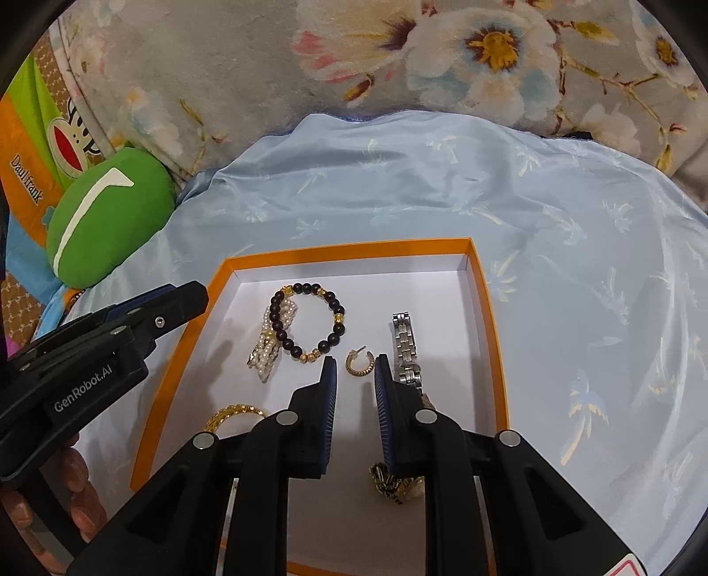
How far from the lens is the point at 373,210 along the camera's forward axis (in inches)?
11.11

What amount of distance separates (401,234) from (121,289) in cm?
40.8

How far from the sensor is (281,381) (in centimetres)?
16.9

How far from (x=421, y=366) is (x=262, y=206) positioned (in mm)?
291

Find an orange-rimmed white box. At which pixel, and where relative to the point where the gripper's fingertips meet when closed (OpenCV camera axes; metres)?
[345, 248], offset (-0.009, -0.073, 0.072)

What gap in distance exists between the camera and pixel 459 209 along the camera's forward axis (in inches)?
9.85

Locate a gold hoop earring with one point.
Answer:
(359, 363)

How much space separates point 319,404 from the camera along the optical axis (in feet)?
0.289

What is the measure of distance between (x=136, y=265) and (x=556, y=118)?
681 mm

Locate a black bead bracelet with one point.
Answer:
[336, 319]

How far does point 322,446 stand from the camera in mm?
71

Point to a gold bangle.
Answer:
(233,410)

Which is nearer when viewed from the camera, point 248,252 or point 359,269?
point 359,269

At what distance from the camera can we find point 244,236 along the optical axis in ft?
0.995

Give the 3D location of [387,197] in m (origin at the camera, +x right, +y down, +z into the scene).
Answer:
(0.035, -0.108, 0.281)

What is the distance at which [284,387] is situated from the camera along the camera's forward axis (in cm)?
16.6

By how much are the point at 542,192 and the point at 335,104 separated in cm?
29.9

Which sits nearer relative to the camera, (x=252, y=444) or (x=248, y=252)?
(x=252, y=444)

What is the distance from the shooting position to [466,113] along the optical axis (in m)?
0.293

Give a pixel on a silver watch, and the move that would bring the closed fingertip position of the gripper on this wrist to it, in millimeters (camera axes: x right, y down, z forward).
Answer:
(405, 346), offset (29, -8, 31)

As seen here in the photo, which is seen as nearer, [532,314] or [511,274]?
[532,314]

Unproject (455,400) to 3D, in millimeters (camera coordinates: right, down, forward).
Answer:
(56, 57, 139)
